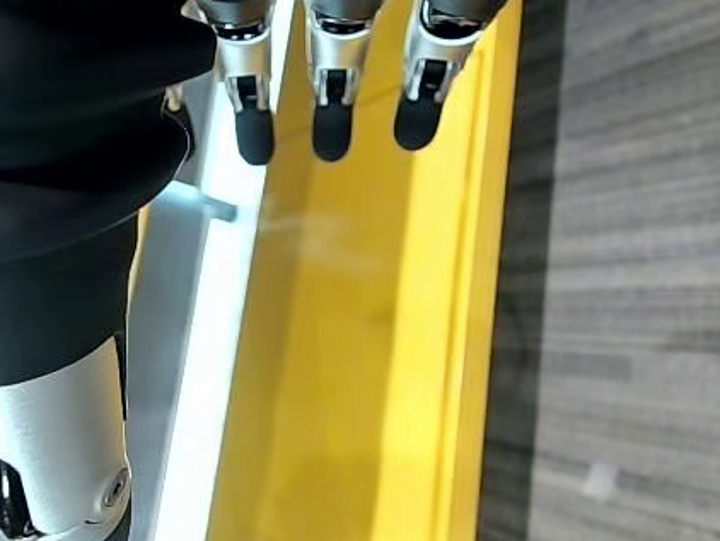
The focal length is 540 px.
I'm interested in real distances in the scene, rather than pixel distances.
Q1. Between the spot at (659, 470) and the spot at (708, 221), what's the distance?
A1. ~24.9 centimeters.

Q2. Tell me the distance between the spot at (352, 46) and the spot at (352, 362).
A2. ~48.9 centimeters.

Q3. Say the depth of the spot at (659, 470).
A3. ~56.1 centimeters.

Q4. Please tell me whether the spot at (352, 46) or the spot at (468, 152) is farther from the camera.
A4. The spot at (468, 152).

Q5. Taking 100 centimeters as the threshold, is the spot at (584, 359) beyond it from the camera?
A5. Nope.

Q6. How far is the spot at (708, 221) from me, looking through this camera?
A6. ~56.7 centimeters.

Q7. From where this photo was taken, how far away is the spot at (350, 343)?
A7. ~61.7 centimeters.

